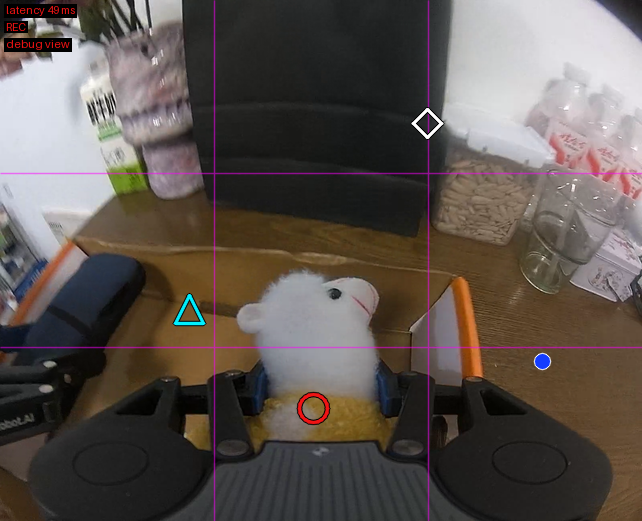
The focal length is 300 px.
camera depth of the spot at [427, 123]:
8.3 inches.
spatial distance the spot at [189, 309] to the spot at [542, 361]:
12.1 inches.
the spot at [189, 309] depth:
9.4 inches.
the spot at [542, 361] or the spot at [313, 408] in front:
The spot at [313, 408].
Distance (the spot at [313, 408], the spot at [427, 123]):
9.1 inches.
